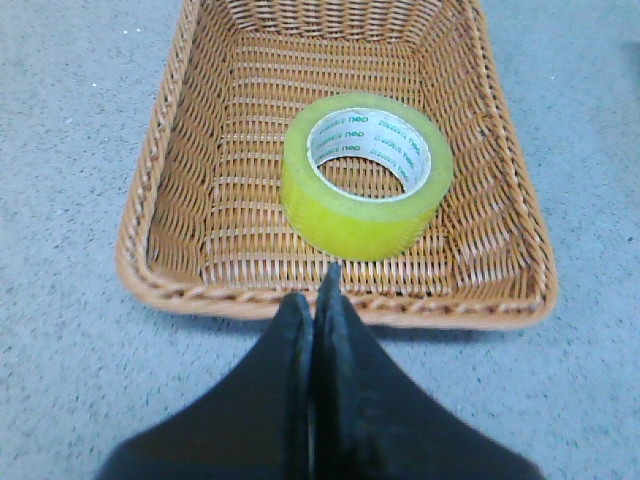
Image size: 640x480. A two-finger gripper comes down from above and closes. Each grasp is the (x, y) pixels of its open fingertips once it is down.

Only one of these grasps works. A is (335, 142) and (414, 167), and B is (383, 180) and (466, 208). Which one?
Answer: B

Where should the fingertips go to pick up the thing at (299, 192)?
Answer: [[270, 156], [327, 172]]

